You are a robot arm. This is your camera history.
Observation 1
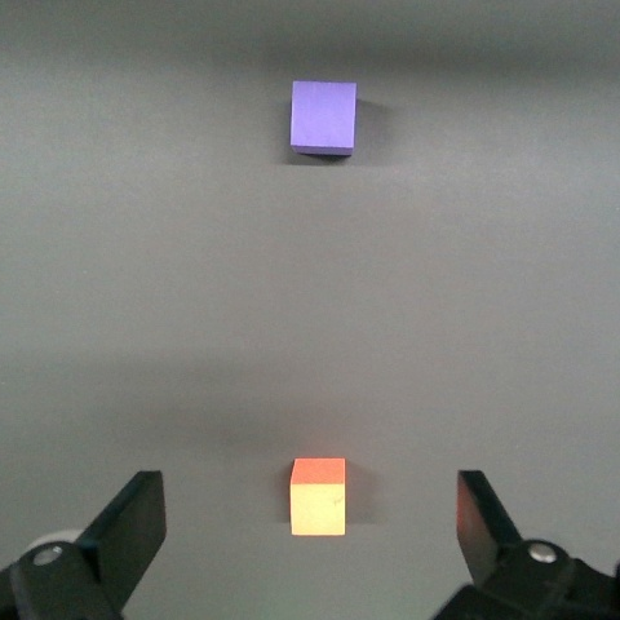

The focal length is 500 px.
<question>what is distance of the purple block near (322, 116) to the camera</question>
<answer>48.5 centimetres.</answer>
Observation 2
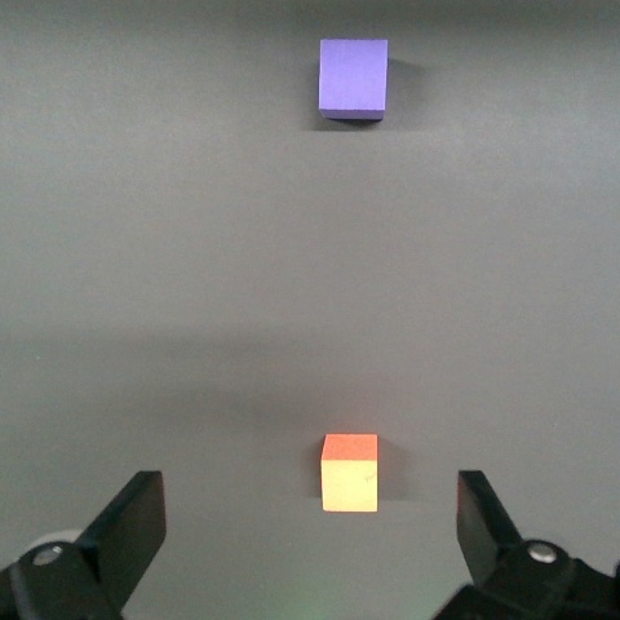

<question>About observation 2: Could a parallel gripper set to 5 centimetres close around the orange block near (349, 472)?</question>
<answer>Nope.</answer>
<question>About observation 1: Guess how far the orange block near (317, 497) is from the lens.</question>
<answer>55.7 centimetres.</answer>
